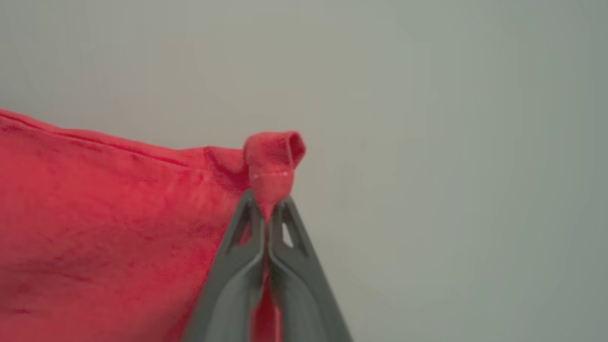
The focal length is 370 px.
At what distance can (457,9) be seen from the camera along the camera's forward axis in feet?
0.869

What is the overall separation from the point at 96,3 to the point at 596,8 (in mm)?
360

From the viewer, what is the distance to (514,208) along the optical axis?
0.928 ft

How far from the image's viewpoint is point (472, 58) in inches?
10.60

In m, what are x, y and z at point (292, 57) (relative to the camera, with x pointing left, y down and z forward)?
(0.009, -0.083, 0.266)

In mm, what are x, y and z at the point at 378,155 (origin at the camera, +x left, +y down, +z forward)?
(-54, -12, 282)

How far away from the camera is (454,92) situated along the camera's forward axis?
27.3 cm

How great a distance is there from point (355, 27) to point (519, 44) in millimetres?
113

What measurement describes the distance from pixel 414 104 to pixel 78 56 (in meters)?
0.260

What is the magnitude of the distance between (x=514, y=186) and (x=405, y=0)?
0.152 m

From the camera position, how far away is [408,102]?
10.77 inches

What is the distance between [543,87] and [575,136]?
0.140 ft

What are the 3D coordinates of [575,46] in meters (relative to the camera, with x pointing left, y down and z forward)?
(-0.186, -0.086, 0.272)

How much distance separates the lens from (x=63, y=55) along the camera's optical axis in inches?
10.41

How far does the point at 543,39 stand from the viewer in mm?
270

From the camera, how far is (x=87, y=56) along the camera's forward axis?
266 mm

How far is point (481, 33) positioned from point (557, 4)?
0.184 feet

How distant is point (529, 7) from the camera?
268 millimetres
